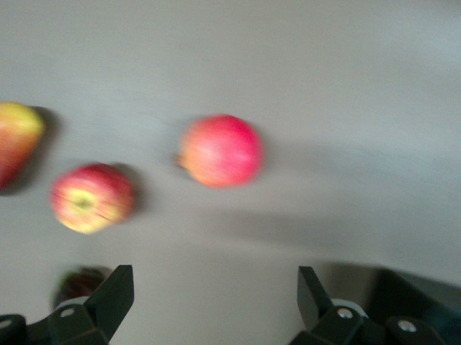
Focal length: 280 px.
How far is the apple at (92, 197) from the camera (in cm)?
27.1
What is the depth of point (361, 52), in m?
0.309
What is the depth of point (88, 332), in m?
0.087
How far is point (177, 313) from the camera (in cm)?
34.6
